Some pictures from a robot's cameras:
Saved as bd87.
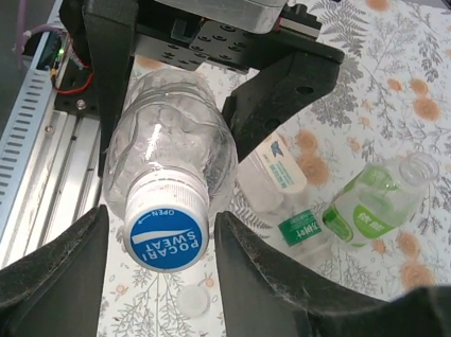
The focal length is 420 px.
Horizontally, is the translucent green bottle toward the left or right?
Right

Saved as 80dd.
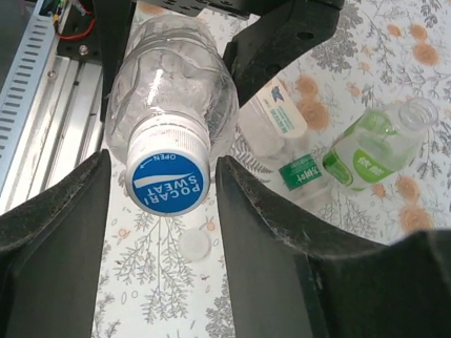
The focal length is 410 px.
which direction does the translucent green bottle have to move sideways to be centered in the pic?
Left

